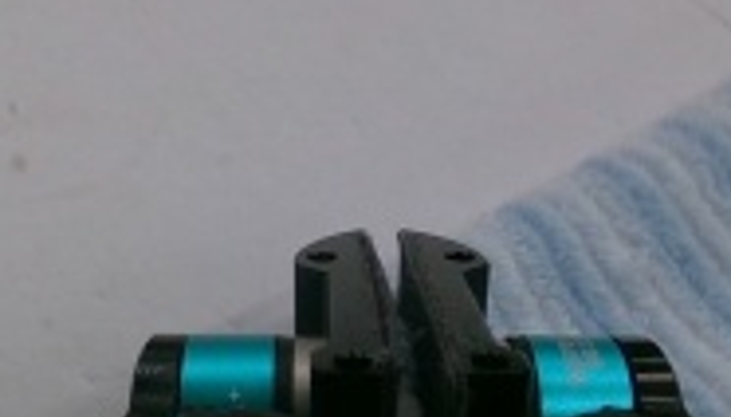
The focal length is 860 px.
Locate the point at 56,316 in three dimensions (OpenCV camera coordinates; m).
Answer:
(-0.044, 0.015, 0.118)

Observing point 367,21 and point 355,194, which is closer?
point 355,194

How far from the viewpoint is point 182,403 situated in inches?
3.10

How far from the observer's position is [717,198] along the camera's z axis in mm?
157

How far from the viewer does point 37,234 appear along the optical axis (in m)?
0.126

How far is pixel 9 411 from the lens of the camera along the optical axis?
0.108 m

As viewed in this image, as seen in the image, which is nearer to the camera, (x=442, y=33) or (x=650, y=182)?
(x=650, y=182)

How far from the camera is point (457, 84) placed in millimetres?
168

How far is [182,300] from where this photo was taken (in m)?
0.124

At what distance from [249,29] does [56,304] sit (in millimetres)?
70

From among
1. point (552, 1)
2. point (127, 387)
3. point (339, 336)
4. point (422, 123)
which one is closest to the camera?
point (339, 336)

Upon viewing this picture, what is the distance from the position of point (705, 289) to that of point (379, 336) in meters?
0.077

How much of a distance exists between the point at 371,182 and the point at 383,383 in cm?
7.4

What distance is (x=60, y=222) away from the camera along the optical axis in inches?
5.05

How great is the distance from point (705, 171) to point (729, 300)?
0.107 ft

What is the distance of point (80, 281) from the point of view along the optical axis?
122mm

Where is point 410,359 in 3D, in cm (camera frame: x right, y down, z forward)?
(0.5, 1.6, 9.0)

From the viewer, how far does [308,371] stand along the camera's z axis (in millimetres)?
78

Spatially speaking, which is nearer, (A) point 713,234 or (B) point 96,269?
(B) point 96,269

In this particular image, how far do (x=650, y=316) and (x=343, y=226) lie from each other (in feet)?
0.160

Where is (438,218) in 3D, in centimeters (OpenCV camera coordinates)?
(1.2, 0.2, 14.5)

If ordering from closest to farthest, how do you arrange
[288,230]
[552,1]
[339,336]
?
[339,336]
[288,230]
[552,1]
